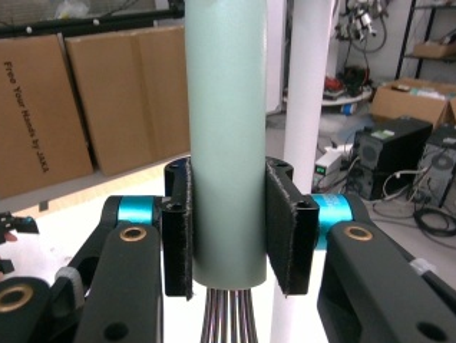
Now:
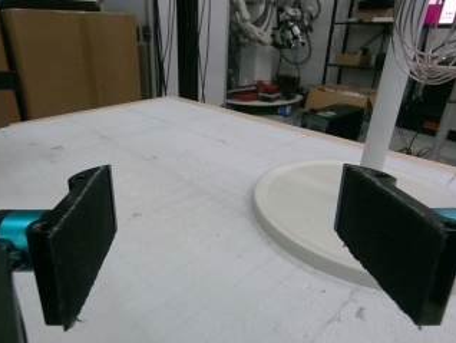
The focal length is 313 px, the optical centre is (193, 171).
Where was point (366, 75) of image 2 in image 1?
[453, 67]
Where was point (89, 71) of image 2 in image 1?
[142, 87]
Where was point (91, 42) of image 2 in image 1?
[143, 60]
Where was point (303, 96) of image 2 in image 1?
[371, 92]
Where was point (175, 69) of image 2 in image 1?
hidden
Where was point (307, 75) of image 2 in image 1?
[380, 65]
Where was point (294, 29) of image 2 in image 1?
[364, 18]
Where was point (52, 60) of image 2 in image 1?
[108, 82]
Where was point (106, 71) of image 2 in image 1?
[158, 85]
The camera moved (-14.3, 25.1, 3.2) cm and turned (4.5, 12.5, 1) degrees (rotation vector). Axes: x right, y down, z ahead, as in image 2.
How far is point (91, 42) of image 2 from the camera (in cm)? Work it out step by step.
Same point in image 1: (143, 60)
Lens distortion: small
Without the rotation = (143, 60) rotated by (-4.5, -12.5, -1) degrees = (70, 83)
Parallax in y = 83 - 42 = 41 px
Pixels from centre = 83 - 171 = -88 px
Depth = (focal length * move down - pixels from centre * move ahead) / parallax = (313 * 25.1 - (-88) * 3.2) / 41 = (7856.3 - (-281.6)) / 41 = 8137.9 / 41 = 198.5 cm
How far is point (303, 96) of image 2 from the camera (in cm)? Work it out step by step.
Same point in image 1: (371, 92)
Lens distortion: small
Without the rotation = (371, 92) rotated by (-4.5, -12.5, -1) degrees = (286, 121)
Parallax in y = 121 - 96 = 25 px
Pixels from centre = 121 - 171 = -50 px
Depth = (focal length * move down - pixels from centre * move ahead) / parallax = (313 * 25.1 - (-50) * 3.2) / 25 = (7856.3 - (-160)) / 25 = 8016.3 / 25 = 320.7 cm
